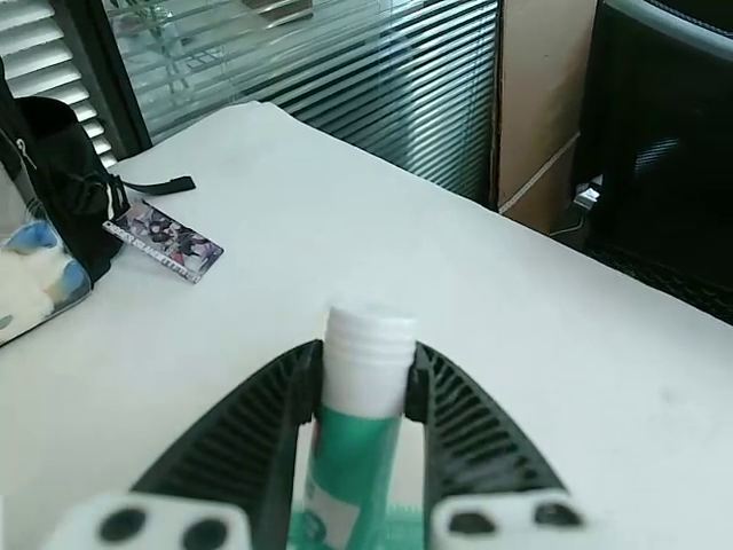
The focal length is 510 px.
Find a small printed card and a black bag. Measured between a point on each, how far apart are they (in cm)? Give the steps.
Small printed card: at (184, 251), depth ≈ 49.0 cm
Black bag: at (80, 194), depth ≈ 43.3 cm
Gap in the image plane ≈ 8.0 cm
Depth gap = 49.0 - 43.3 = 5.7 cm
Total distance = √(gap in the image plane² + depth gap²) = √(8.0² + 5.7²) = 9.8 cm
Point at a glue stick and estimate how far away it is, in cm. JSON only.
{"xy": [370, 338], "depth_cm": 12.3}
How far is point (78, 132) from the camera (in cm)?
43.8
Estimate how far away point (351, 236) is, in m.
0.517
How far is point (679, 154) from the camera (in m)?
0.520
